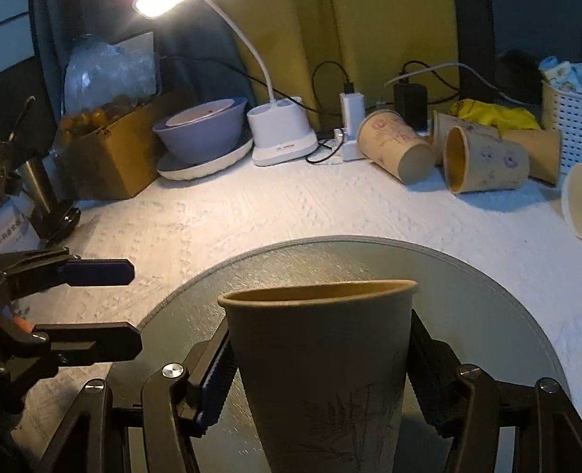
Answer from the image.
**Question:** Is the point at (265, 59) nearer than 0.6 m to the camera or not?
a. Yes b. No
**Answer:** a

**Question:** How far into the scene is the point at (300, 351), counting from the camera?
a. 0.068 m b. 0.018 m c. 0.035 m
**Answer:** a

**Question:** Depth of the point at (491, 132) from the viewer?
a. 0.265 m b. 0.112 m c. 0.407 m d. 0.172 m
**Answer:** a

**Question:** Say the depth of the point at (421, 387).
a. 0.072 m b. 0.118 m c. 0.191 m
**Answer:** a

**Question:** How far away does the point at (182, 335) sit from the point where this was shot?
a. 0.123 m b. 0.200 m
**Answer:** b

